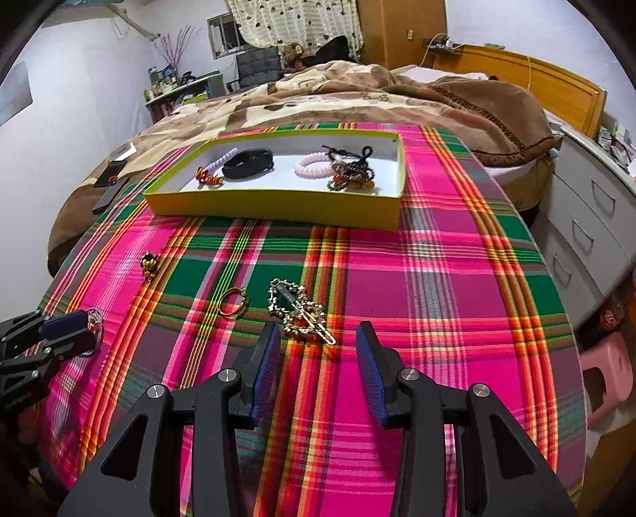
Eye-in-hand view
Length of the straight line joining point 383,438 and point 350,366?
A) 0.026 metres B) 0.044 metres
B
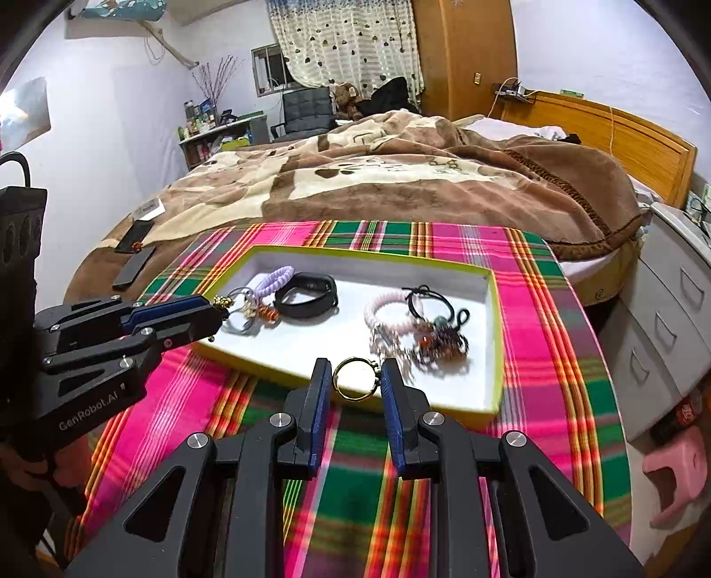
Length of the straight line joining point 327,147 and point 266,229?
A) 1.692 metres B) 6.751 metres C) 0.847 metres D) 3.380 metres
C
